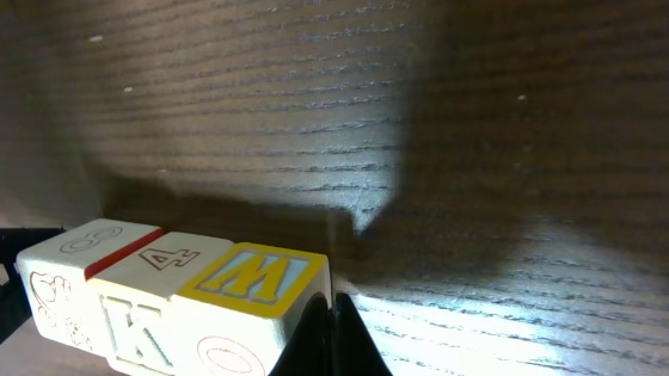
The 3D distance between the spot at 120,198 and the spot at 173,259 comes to 4.2 cm.
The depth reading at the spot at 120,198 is 13.0 cm.
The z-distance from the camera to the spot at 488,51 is 7.7 cm.
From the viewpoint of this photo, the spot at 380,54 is 8.4 cm away.
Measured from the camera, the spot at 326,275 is 10.2 cm away.
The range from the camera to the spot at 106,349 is 10.3 cm.
